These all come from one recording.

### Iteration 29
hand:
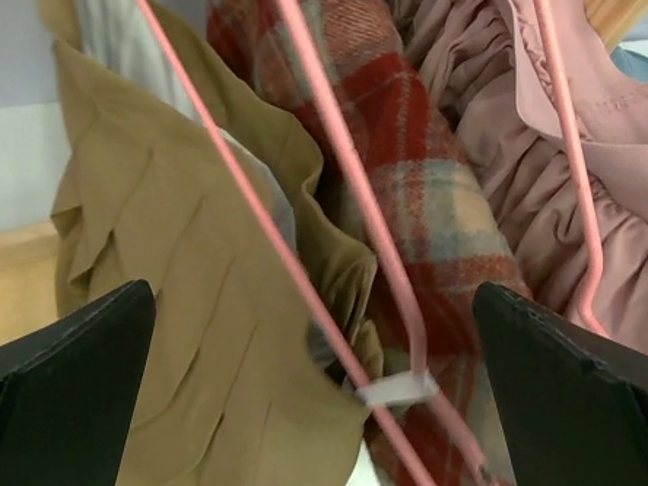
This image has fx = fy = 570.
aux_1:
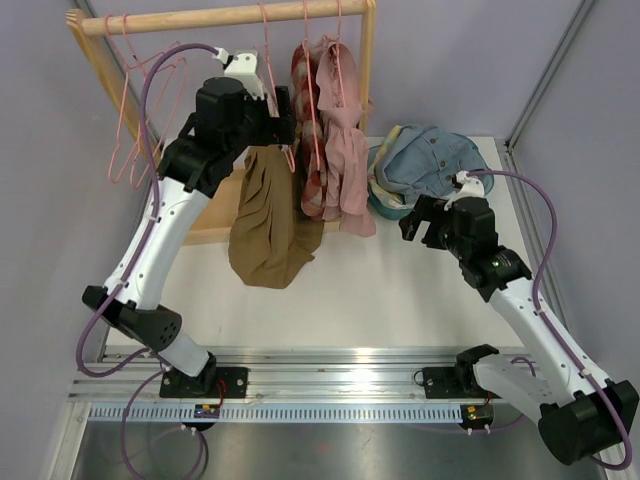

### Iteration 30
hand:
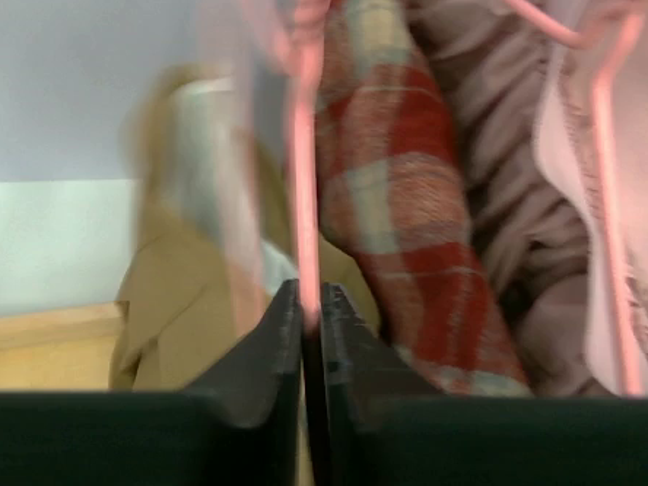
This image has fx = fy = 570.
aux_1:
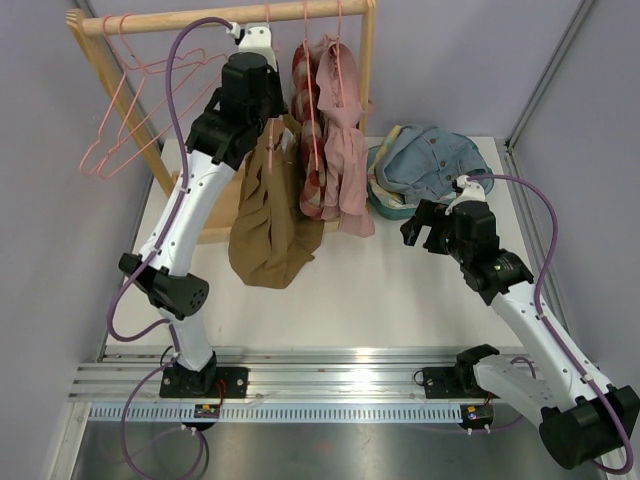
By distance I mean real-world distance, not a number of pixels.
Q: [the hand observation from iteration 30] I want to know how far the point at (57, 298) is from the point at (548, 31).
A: Approximately 523 mm.
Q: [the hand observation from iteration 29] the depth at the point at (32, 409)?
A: Close to 88 mm.
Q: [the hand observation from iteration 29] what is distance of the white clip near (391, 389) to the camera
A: It's 183 mm away.
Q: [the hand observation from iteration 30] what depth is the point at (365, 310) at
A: It's 295 mm away.
